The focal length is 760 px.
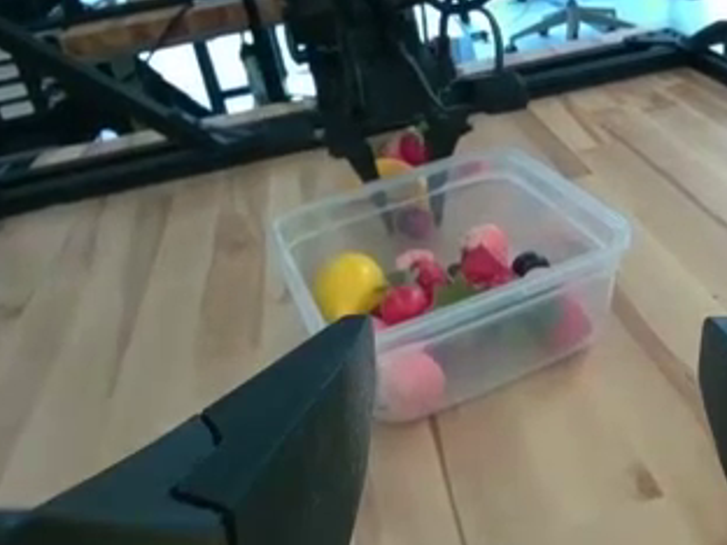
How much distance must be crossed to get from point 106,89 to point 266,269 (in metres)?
0.299

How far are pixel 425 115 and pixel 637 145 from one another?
0.771ft

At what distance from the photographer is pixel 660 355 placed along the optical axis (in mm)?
383

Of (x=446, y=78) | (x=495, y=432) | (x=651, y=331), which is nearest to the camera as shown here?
(x=495, y=432)

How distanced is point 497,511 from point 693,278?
8.00 inches

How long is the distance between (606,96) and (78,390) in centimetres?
54.4

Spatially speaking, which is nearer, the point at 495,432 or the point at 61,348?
the point at 495,432

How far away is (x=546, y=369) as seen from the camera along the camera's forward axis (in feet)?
1.293

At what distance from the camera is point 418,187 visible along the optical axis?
18.77 inches

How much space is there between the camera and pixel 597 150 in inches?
24.80

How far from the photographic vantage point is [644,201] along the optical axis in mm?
531

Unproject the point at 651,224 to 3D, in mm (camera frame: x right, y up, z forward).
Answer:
(198, 32, 499)

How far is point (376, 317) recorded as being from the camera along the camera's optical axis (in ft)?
1.391

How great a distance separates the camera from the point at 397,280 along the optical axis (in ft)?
1.440

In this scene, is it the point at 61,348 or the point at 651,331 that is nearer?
the point at 651,331

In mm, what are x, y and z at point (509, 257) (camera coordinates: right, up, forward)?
(91, 9, 464)

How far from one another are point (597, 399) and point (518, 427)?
42 millimetres

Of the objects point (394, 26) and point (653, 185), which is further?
point (653, 185)

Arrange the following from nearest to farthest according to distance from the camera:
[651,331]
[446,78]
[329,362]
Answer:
[329,362] < [651,331] < [446,78]

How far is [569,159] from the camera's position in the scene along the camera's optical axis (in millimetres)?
623

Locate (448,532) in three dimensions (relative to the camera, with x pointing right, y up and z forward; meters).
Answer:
(0.037, -0.108, 0.322)

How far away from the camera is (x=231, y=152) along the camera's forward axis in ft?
2.560

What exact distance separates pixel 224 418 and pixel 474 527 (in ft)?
0.874
